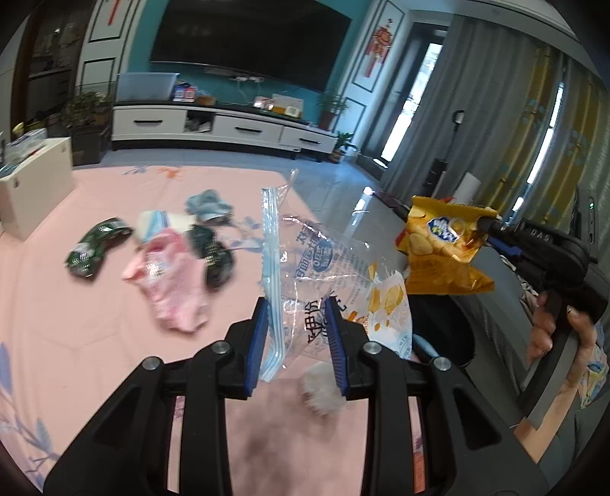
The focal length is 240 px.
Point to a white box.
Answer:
[34,183]

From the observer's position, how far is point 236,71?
5.203 feet

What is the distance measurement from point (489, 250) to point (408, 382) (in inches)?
50.76

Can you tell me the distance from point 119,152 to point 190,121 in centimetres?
63.4

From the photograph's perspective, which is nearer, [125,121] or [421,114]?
[125,121]

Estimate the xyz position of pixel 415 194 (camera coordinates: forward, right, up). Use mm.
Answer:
(2113, 1199, 512)

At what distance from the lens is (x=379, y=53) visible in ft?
6.215

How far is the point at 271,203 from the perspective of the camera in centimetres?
14.2

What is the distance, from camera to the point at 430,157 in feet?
6.258

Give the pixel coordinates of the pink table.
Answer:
[76, 343]

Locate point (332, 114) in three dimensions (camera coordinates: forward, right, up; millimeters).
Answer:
(2188, 382, 1384)

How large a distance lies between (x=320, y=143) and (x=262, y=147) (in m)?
0.603

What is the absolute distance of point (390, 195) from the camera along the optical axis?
227.9 cm

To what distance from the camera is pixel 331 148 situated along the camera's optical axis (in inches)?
90.95

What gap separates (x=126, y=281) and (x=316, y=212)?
4.289ft

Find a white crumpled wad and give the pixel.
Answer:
[320, 385]

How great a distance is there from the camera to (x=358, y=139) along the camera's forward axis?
269.2 centimetres

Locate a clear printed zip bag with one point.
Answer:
[324,260]

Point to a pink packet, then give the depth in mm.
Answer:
(167, 278), 217 mm

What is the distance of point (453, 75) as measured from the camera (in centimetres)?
143.6

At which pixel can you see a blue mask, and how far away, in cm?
[207,203], 36.8 cm

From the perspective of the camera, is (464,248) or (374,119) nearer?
(464,248)

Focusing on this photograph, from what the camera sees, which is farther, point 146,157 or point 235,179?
point 146,157
